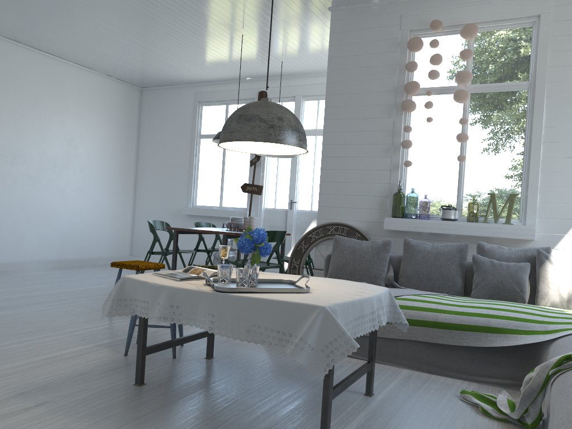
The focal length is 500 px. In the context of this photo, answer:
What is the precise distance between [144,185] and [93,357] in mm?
6967

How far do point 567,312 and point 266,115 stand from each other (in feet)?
9.33

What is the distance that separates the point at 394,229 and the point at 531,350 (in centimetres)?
206

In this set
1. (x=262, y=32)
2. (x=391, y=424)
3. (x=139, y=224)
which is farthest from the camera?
(x=139, y=224)

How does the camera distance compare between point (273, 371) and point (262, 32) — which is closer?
point (273, 371)

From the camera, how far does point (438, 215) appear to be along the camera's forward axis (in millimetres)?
5359

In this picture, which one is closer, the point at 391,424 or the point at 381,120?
the point at 391,424

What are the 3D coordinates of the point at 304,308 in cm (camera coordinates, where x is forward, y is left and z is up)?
(254, -9, -43)

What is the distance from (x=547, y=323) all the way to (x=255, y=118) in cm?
260

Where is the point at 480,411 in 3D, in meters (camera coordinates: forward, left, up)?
(3.14, -1.23, -1.19)

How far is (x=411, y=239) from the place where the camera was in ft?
16.5

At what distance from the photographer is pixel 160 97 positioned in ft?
33.3

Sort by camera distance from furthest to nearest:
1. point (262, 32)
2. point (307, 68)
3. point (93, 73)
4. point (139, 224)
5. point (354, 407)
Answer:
point (139, 224)
point (93, 73)
point (307, 68)
point (262, 32)
point (354, 407)

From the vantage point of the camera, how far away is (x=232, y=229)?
118 ft

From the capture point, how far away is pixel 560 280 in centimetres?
417

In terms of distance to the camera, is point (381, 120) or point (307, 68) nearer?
point (381, 120)

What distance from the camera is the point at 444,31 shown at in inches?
211

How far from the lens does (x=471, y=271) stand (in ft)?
15.4

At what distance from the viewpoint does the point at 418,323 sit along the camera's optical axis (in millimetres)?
3941

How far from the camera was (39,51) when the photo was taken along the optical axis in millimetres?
8265

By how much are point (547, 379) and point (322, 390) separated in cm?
138

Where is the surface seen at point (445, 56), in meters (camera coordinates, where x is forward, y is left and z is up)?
(5.37, -1.73, 1.81)

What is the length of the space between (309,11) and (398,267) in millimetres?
3308
